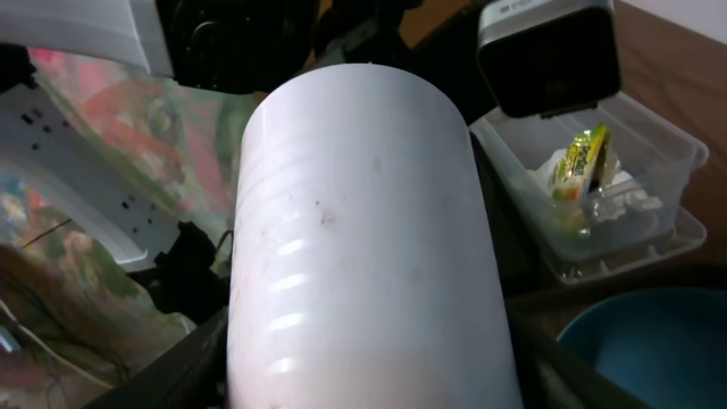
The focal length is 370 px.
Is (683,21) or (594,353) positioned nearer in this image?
(594,353)

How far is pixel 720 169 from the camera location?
1.267 feet

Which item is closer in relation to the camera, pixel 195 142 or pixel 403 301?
pixel 403 301

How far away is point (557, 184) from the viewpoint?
0.41m

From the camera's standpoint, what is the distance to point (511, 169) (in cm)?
45.6

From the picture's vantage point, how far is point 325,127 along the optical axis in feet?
0.27

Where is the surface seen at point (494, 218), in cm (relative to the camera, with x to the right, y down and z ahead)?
(16.6, 2.0, 45.5)

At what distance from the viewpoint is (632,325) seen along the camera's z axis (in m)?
0.29

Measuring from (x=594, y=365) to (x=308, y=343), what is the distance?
324 mm

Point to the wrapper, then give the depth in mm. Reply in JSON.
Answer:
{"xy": [582, 165], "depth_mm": 403}

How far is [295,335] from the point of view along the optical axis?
6.2 centimetres

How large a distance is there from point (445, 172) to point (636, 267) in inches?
14.26

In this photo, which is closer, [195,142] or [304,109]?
[304,109]

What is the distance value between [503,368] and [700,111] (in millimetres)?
562

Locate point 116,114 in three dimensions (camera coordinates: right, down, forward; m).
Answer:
(-0.600, -0.218, 0.900)

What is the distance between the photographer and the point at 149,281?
0.40m

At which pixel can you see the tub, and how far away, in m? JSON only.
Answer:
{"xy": [670, 149], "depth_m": 0.332}

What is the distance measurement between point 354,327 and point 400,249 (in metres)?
0.02

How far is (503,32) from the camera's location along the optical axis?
0.13 metres
